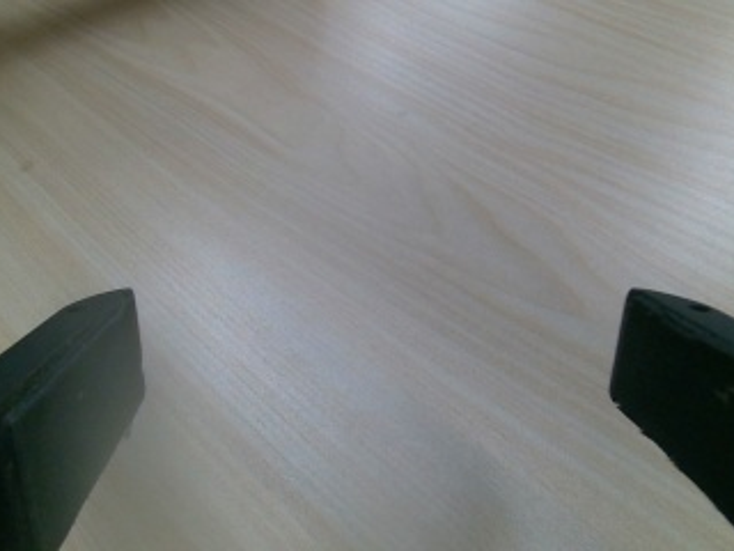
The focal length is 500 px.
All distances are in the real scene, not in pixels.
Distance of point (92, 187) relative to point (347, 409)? About 5.4 inches apart.
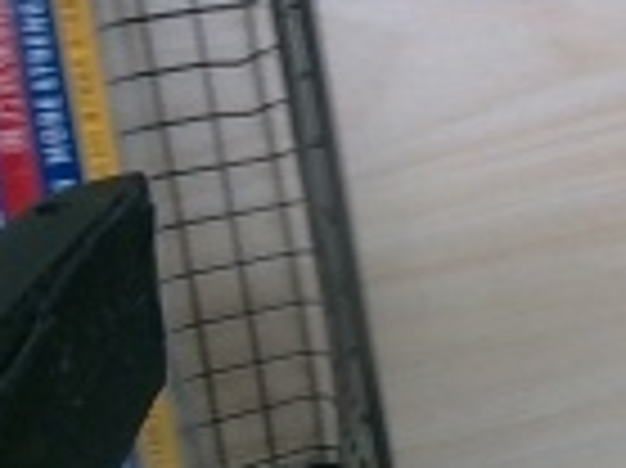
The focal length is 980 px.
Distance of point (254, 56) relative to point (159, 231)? About 2.0 inches apart.
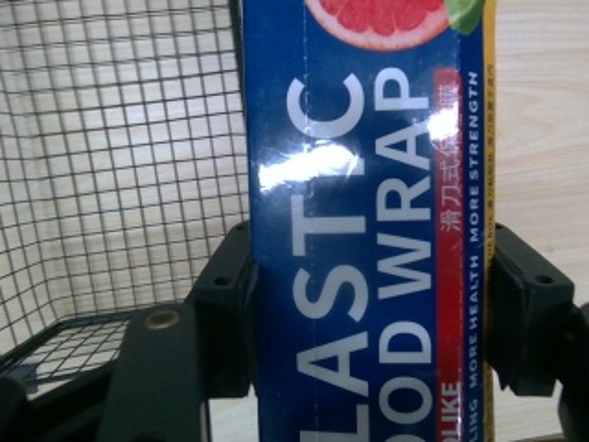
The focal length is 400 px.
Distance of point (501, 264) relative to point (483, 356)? About 0.7 inches apart.
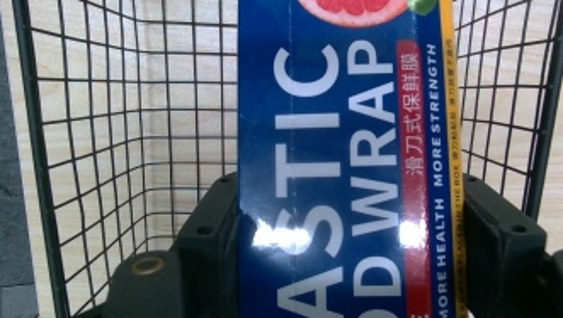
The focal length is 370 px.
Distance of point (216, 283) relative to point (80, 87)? About 5.8 inches apart.
